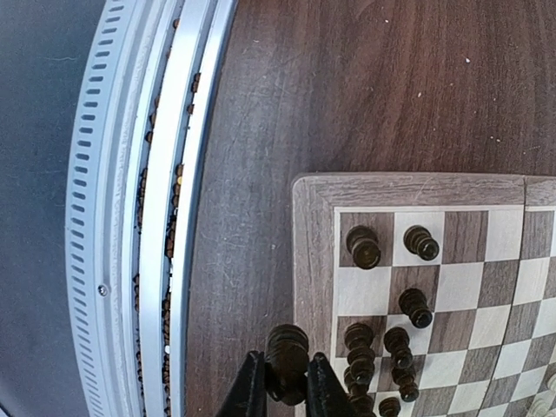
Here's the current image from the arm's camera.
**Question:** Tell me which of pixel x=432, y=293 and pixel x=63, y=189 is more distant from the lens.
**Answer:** pixel x=63, y=189

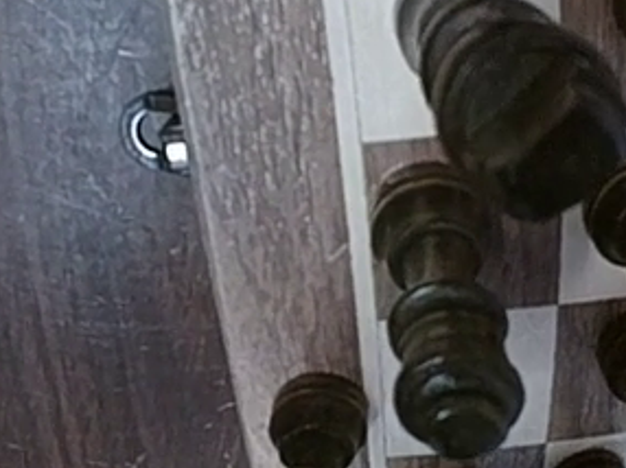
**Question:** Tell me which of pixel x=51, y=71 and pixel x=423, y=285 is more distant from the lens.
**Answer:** pixel x=51, y=71

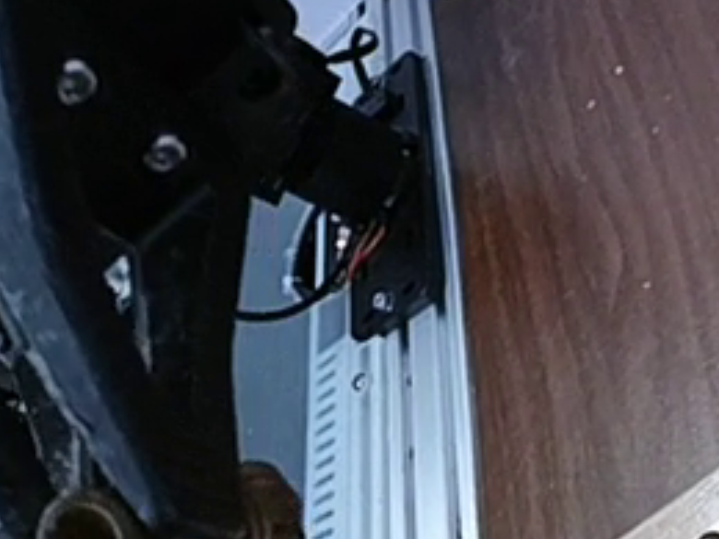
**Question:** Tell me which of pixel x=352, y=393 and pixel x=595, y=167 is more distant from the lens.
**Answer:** pixel x=352, y=393

